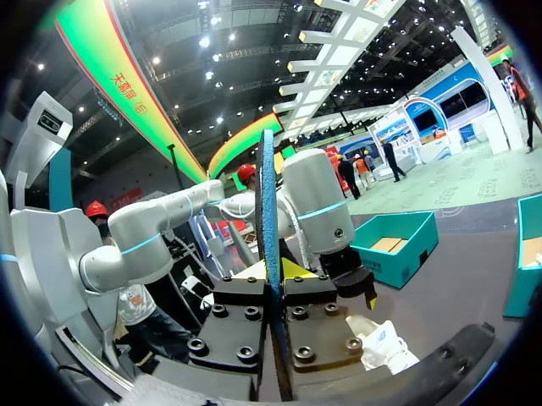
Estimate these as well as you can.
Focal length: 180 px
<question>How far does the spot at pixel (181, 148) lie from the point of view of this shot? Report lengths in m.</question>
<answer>approx. 6.398 m</answer>
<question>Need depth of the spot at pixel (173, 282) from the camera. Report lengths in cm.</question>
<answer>approx. 163.3 cm</answer>
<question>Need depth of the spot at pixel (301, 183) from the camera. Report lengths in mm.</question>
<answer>approx. 301 mm</answer>
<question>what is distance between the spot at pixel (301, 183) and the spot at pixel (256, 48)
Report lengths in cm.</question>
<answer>approx. 629.7 cm</answer>
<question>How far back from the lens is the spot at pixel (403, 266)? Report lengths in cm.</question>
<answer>approx. 42.3 cm</answer>
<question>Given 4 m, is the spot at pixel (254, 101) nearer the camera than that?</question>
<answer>no</answer>
